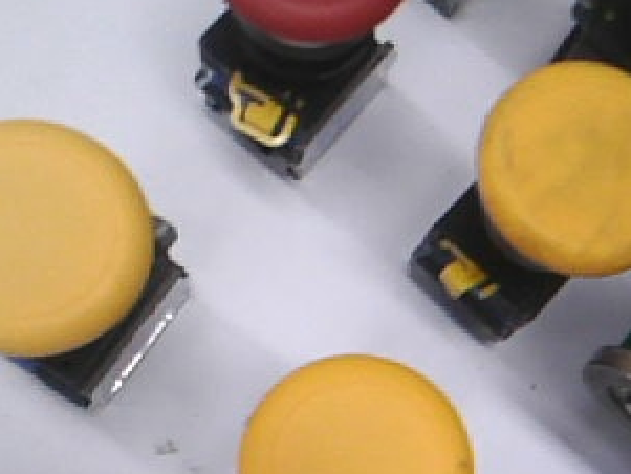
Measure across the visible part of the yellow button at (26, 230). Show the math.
Physical size ≈ 3.7 cm
Edges: (26, 120), (26, 355)
Size in the image = 355 - 120 = 235 px
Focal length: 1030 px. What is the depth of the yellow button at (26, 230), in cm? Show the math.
Depth = focal length × physical size / size in the image = 1030 × 3.7 / 235 = 16.2 cm
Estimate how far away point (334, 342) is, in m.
0.241
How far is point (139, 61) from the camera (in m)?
0.243
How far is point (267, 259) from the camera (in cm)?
24.1
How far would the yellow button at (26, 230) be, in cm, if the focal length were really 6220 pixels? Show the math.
Depth = focal length × physical size / size in the image = 6220 × 3.7 / 235 = 97.9 cm
